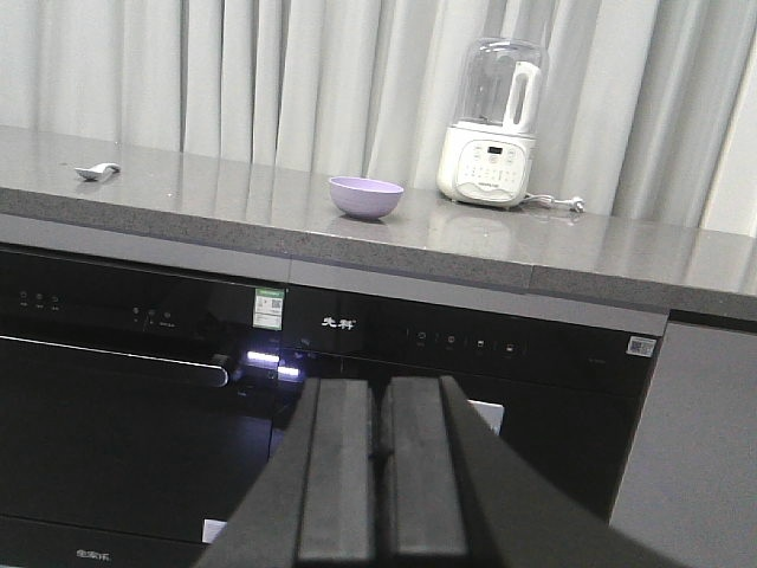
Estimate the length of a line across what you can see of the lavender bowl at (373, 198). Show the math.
Physical span ≈ 11.6 cm
Edge pixels: (331, 195), (399, 201)
Span in pixels = sqrt((399 - 331)^2 + (201 - 195)^2) = 68 px
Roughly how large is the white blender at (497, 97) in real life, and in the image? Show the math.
Physical span ≈ 36.4 cm
Edge pixels: (478, 203), (508, 39)
Span in pixels = sqrt((508 - 478)^2 + (203 - 39)^2) = 167 px
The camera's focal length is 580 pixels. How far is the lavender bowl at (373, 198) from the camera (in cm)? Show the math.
Depth = focal length * physical span / span in pixels = 580 * 11.6 / 68 = 98.9 cm
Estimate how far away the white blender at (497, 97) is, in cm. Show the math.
Depth = focal length * physical span / span in pixels = 580 * 36.4 / 167 = 126.4 cm
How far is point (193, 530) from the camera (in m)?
1.04
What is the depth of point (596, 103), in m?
1.45
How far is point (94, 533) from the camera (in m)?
1.04
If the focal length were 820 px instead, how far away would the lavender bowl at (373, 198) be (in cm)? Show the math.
Depth = focal length * physical span / span in pixels = 820 * 11.6 / 68 = 139.9 cm
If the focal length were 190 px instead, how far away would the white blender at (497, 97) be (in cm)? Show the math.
Depth = focal length * physical span / span in pixels = 190 * 36.4 / 167 = 41.4 cm
